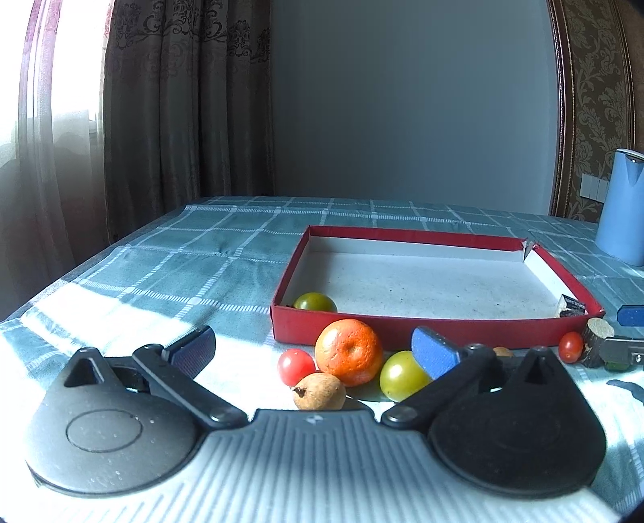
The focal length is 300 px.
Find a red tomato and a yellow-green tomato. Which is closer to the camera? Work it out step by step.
Red tomato: pixel (296, 364), depth: about 18.2 cm
Yellow-green tomato: pixel (312, 300), depth: about 22.8 cm
Depths: 18.2 < 22.8
Closer to the camera: red tomato
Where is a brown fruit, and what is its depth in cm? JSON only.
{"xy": [320, 391], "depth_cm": 15.7}
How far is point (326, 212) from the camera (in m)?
0.557
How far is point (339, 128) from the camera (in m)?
1.222
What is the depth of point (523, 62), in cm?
79.0
